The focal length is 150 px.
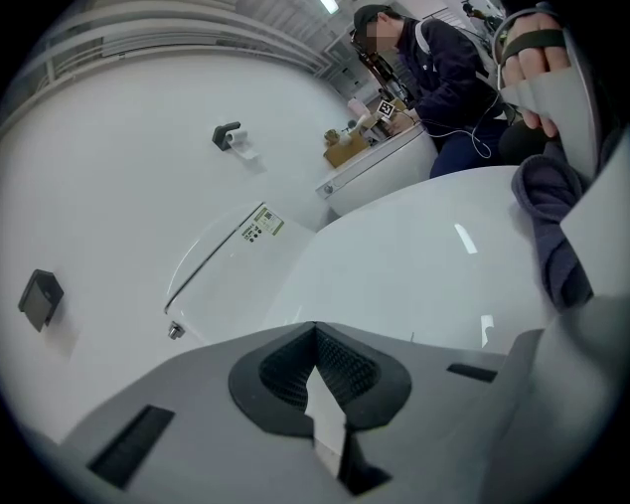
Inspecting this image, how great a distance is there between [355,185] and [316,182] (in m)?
0.396

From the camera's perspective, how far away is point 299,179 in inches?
36.53

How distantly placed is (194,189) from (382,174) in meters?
0.871

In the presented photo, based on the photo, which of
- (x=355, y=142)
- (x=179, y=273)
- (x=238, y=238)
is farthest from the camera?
(x=355, y=142)

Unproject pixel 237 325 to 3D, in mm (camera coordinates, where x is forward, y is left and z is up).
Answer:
(257, 150, -144)

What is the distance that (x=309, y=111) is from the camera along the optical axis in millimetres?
1307

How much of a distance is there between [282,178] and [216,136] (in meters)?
0.446

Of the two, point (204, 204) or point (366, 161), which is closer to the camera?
point (204, 204)

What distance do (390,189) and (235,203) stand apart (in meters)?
0.758

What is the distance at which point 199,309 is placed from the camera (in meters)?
0.233

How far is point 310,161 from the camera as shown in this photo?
1.053 meters

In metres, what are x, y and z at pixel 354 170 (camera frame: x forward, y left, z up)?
(0.670, -0.193, 0.401)

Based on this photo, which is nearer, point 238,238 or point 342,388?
point 342,388

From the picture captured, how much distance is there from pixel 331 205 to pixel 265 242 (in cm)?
56.8

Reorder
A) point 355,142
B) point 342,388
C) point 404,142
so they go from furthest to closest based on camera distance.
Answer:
point 355,142 > point 404,142 > point 342,388

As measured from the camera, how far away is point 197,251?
0.904 ft

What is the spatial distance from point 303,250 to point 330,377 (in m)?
0.345

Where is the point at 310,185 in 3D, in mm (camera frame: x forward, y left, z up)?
(975, 31, 457)

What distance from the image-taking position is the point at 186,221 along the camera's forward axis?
0.488 meters

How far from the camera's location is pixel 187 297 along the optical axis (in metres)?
0.229

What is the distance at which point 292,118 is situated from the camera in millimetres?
1093

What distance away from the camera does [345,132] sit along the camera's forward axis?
1.237 m

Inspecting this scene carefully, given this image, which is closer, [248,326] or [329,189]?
[248,326]
